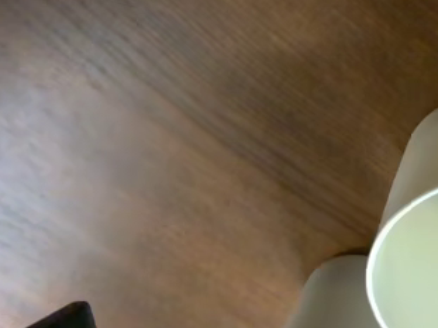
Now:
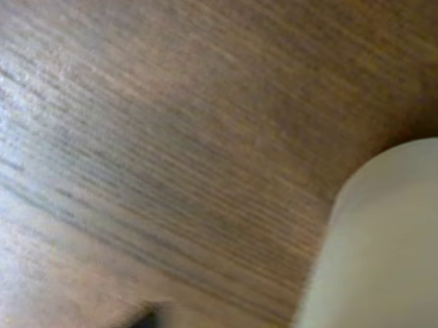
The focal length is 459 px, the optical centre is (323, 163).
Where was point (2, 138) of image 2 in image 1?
[190, 74]
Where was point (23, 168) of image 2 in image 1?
[198, 97]
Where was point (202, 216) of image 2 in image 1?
[314, 138]
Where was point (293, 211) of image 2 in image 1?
[379, 137]
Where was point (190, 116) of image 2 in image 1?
[320, 64]
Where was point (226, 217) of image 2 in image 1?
[331, 139]
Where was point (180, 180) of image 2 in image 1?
[305, 110]
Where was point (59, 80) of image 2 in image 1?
[239, 36]
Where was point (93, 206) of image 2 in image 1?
[240, 127]
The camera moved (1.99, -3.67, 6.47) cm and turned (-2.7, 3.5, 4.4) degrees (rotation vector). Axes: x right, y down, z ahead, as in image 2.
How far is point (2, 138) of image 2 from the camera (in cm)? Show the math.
Same point in image 1: (190, 74)
Lens distortion: too large to triangulate
Estimated depth ~ 13.3 cm
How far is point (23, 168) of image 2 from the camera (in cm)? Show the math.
Same point in image 1: (198, 97)
Lens distortion: small
Without the rotation = (198, 97) rotated by (2.7, -3.5, -4.4) degrees = (161, 84)
Parallax in x = 161 - 23 = 138 px
Pixels from centre = 161 - 323 = -162 px
Depth = (focal length * move right - pixels from centre * move ahead) / parallax = (459 * 1.99 - (-162) * 6.47) / 138 = (913.41 - (-1048.14)) / 138 = 1961.55 / 138 = 14.2 cm
